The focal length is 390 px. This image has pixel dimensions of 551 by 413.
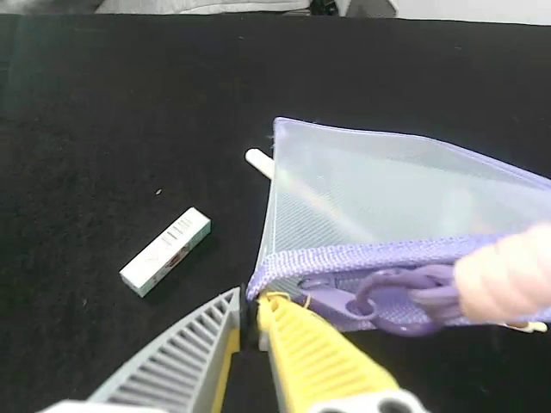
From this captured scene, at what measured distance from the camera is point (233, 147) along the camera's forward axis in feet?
0.949

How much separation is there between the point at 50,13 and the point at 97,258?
8.92 inches

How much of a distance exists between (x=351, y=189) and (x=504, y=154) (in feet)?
0.548

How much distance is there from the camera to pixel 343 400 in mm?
77

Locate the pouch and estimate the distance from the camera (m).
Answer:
(387,207), 0.253 m

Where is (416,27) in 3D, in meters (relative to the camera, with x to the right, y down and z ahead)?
(0.151, -0.179, 0.397)

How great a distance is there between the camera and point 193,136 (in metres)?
0.288

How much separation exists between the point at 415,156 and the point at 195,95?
17.3cm

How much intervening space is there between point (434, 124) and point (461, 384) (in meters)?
0.205

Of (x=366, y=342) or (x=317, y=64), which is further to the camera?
(x=317, y=64)

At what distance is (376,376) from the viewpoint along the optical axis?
86 mm

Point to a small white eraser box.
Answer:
(165, 251)

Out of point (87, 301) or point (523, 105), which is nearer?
point (87, 301)

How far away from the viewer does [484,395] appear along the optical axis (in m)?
0.233

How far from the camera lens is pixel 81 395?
0.653 ft

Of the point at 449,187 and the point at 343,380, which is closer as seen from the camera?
the point at 343,380

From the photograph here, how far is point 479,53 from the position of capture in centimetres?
39.3

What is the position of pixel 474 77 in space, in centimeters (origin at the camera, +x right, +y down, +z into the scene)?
(19.9, -12.2, 37.5)

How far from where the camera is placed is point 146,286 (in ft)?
0.732

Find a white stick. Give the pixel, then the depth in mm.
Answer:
(259, 160), 284 mm
